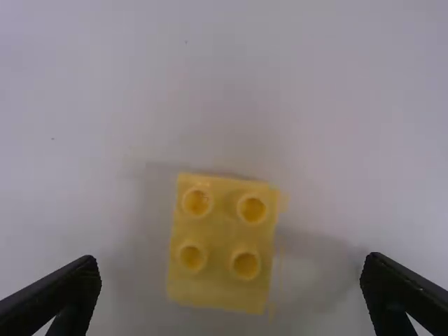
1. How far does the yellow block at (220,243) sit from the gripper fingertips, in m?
0.014
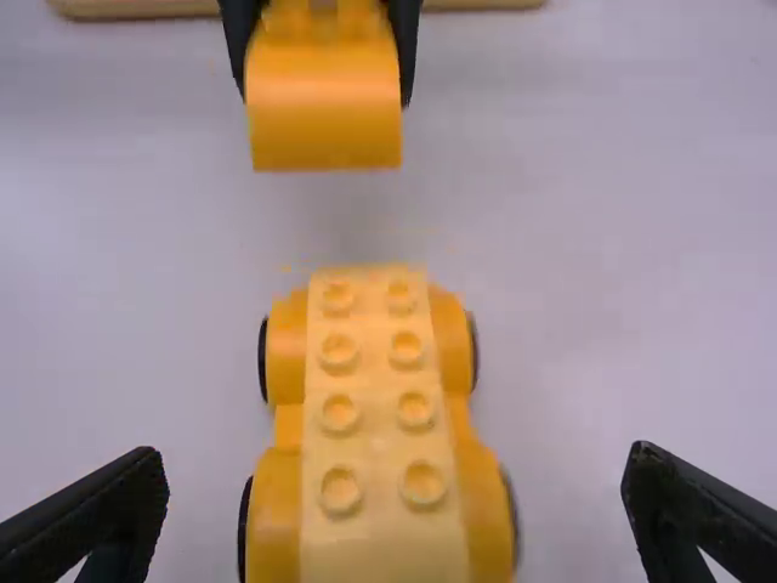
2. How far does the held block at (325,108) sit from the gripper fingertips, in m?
0.075
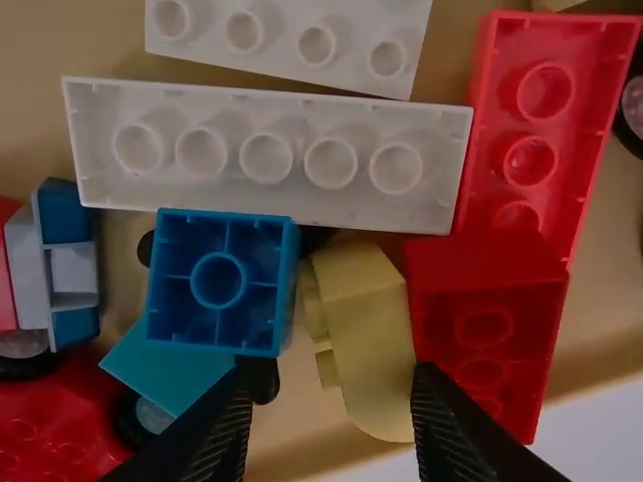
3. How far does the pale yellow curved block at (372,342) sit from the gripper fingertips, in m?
0.016
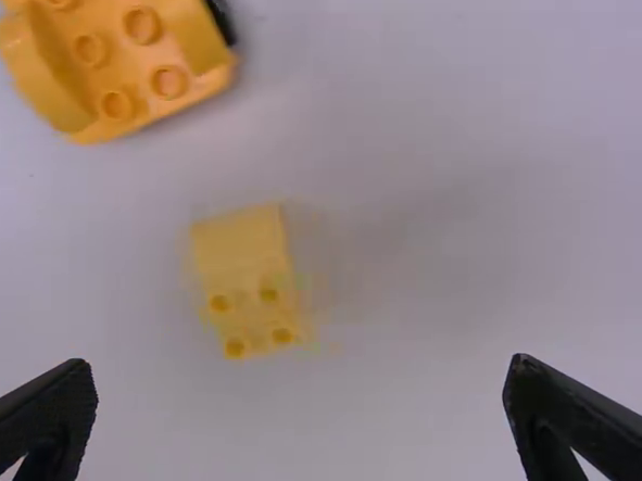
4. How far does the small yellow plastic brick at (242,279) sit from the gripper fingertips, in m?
0.050
